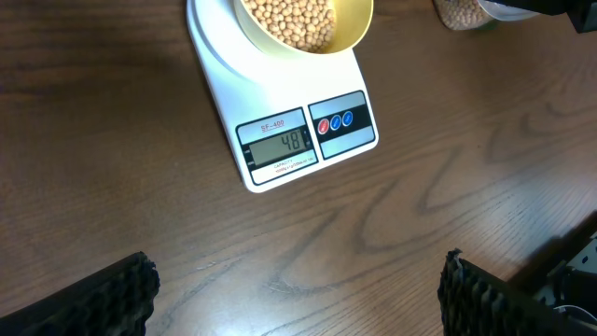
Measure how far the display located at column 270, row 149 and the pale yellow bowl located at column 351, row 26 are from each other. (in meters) 0.129 meters
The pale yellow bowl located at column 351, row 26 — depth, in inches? 10.4 inches
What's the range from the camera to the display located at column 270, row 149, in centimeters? 27.3 centimeters
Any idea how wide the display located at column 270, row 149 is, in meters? 0.021 meters
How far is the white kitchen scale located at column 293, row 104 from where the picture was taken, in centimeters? 28.2 centimeters
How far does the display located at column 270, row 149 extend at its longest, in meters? 0.049 meters
